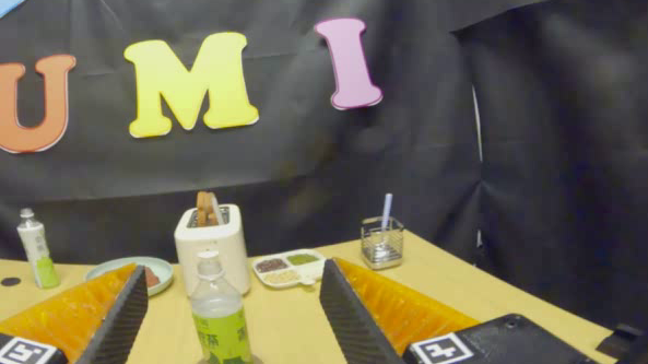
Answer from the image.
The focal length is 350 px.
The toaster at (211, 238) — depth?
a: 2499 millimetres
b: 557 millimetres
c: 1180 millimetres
b
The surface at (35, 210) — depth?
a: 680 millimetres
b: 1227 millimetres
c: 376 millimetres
a
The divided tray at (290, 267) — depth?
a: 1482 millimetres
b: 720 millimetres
b
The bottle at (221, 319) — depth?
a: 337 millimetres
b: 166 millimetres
a
